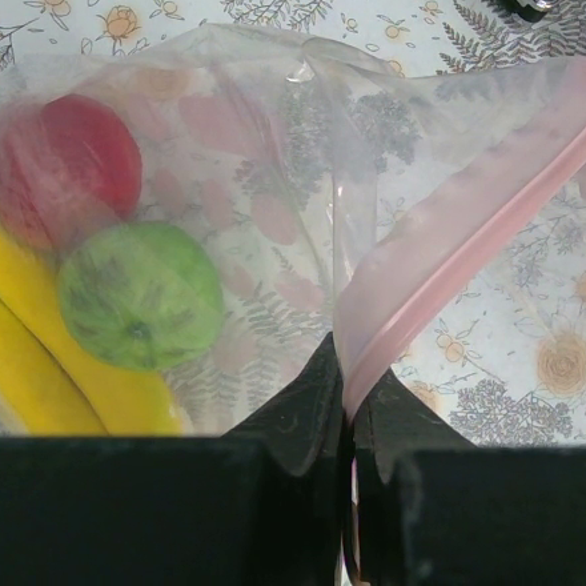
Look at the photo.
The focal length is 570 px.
How wide does the hand have to open to take the green fruit at <137, 276>? Use a full sentence.
The width across the green fruit at <137, 276> works out to 73 mm.
Looking at this photo, what's the depth of the red fruit at <59, 167>? Use a full sentence.
Along the camera's viewing axis, the red fruit at <59, 167> is 268 mm out.
Give the depth of the green fruit at <137, 276> relative to the camera. Use a full sentence.
From where the picture was taken, the green fruit at <137, 276> is about 263 mm away.
What's the 3D distance the green fruit at <137, 276> to the red fruit at <59, 167>? Use a full sentence.
The vector from the green fruit at <137, 276> to the red fruit at <59, 167> has a length of 65 mm.
